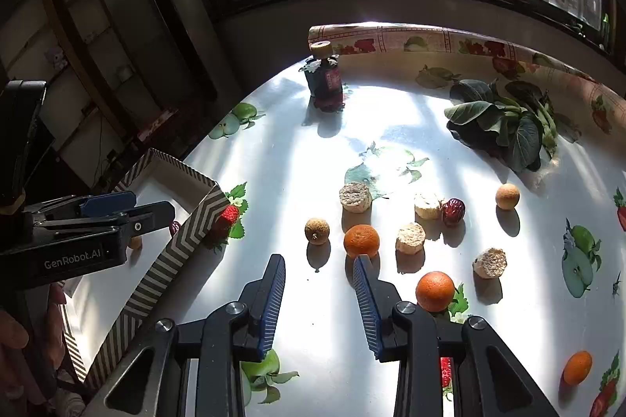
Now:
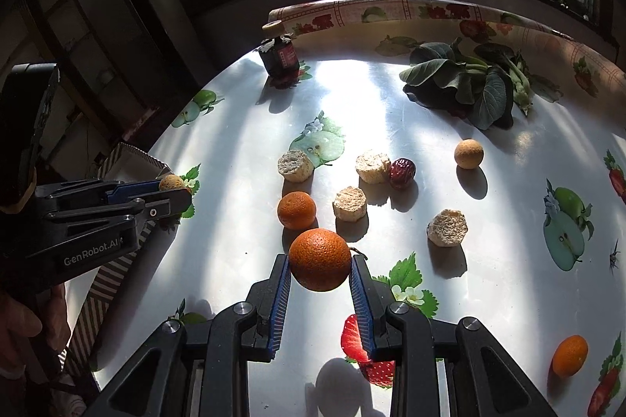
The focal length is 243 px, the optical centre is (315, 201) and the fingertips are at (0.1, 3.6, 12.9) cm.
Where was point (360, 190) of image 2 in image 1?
[420, 227]
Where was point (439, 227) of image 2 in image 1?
[486, 263]
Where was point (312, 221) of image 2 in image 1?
[376, 252]
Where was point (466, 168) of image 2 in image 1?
[504, 209]
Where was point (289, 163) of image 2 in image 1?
[351, 195]
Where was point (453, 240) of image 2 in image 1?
[495, 273]
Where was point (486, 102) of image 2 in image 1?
[519, 145]
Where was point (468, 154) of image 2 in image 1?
[508, 197]
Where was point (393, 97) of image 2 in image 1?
[437, 133]
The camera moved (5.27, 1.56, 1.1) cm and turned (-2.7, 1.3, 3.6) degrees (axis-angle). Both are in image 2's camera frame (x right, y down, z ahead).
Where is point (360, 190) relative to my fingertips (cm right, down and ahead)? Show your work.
In image 1: (420, 227)
Lens distortion: too large to triangulate
Estimated depth ≈ 19.0 cm
Right of the camera = (x - centre x) × depth / focal length = (360 - 315) × 19.0 / 243 = 3.5 cm
Down from the camera = (y - centre y) × depth / focal length = (190 - 201) × 19.0 / 243 = -0.9 cm
From the fingertips = (right, down, depth) - fingertips = (3.5, -0.9, 19.0) - (0.1, 3.6, 12.9) = (3.4, -4.5, 6.1) cm
Would the fingertips close on that exact spot? no
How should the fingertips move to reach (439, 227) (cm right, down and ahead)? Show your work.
In image 1: (486, 263)
Lens distortion: too large to triangulate
Estimated depth ≈ 15.2 cm
Right of the camera ≈ 8.6 cm
Down from the camera ≈ 1.8 cm
From the fingertips = (right, down, depth) - fingertips = (8.6, 1.8, 15.2) - (0.1, 3.6, 12.9) = (8.5, -1.8, 2.3) cm
Would the fingertips close on that exact spot? no
